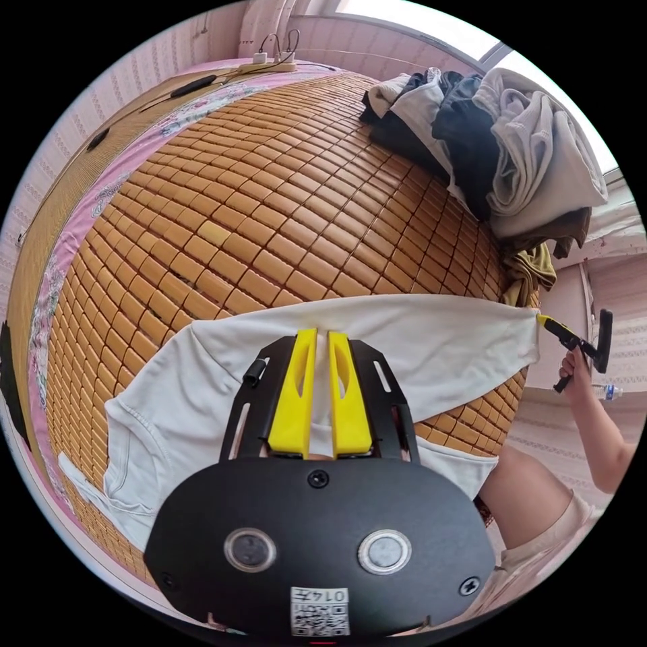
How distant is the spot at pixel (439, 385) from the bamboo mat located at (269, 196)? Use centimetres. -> 31.5
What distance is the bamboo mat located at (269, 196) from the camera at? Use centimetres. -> 19.3
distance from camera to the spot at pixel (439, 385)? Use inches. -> 8.1
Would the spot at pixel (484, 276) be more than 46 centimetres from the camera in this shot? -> no
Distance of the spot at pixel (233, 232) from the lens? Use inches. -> 7.2
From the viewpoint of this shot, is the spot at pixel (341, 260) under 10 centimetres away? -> no
